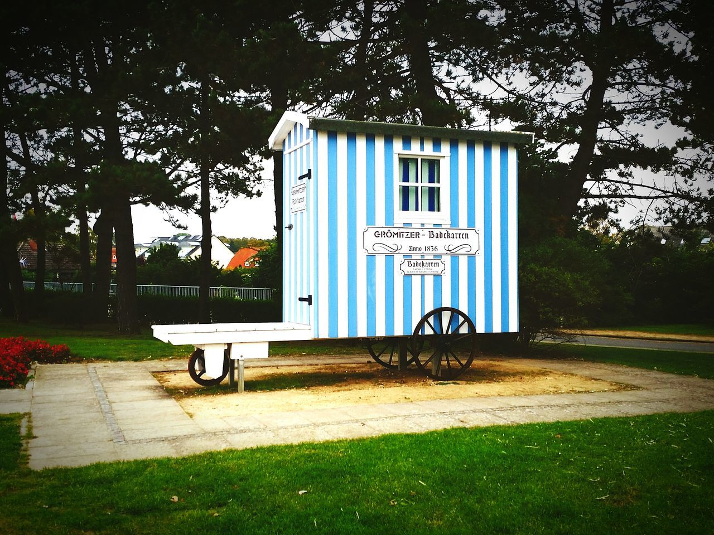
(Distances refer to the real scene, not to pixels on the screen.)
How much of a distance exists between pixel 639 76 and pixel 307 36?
831 centimetres

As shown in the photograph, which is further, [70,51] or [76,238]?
[76,238]

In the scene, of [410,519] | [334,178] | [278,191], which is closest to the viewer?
[410,519]

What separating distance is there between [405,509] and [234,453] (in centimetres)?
179

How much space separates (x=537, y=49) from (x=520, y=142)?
6943mm

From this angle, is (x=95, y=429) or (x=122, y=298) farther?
(x=122, y=298)

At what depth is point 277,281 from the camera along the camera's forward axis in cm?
2092

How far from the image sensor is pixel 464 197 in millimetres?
9828

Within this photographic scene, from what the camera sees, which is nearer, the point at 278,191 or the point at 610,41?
the point at 610,41

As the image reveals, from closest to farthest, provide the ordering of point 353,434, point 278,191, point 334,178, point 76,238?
point 353,434 < point 334,178 < point 278,191 < point 76,238

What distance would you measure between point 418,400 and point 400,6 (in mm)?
11902

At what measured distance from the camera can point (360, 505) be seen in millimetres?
4285

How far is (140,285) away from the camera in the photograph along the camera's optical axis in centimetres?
2925

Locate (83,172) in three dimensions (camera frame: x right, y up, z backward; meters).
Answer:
(-7.61, 2.65, -18.77)

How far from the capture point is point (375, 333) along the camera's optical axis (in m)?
9.28

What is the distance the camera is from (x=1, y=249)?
62.5ft

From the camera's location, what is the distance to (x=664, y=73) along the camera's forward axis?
16.2 metres

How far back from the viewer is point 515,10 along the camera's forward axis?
53.8ft

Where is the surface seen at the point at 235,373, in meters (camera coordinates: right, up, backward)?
(-1.76, -1.53, -9.73)

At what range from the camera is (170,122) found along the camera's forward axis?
19.8 m

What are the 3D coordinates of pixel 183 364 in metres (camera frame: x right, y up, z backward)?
(-3.03, -1.70, -11.77)

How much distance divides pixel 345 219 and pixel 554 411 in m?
3.65

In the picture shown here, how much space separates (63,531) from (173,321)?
836 inches
